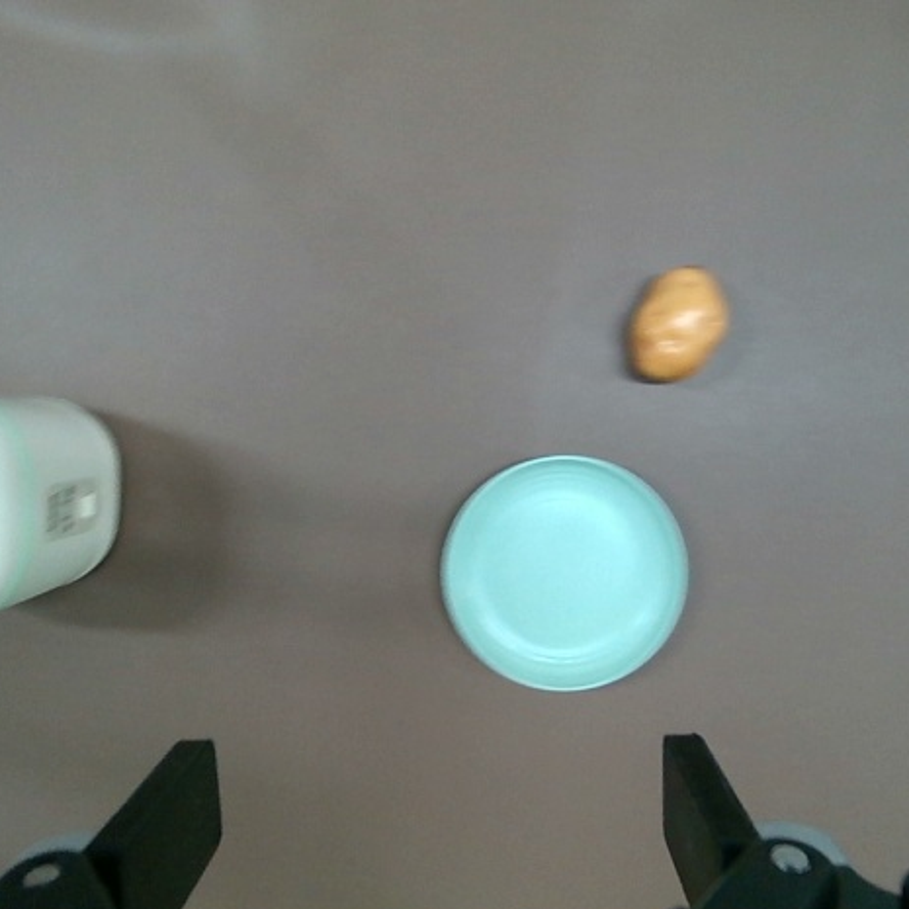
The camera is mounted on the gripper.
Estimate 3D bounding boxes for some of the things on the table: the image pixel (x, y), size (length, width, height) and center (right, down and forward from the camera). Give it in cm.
brown potato: [683, 315], [9.2, 6.8, 4.9], [17.8, -10.3, 60.2] cm
turquoise plate: [563, 573], [20.1, 19.2, 1.7], [9.3, 10.1, 63.6] cm

